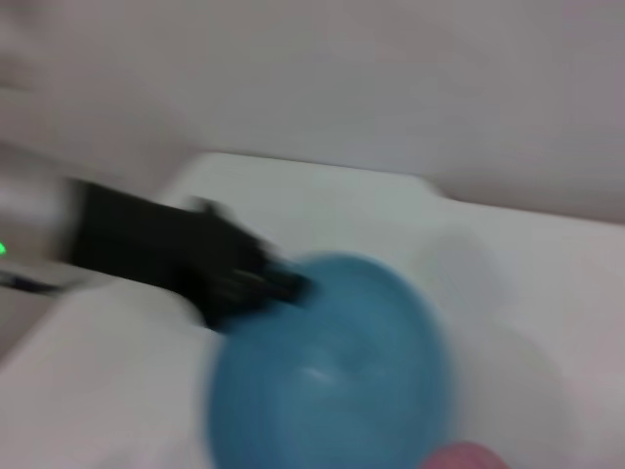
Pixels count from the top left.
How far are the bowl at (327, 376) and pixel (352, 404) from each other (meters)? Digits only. 0.025
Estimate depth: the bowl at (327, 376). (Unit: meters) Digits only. 0.411
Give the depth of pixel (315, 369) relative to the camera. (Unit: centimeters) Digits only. 41.2
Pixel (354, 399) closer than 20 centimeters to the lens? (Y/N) N
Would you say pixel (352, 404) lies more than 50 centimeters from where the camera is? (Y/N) N
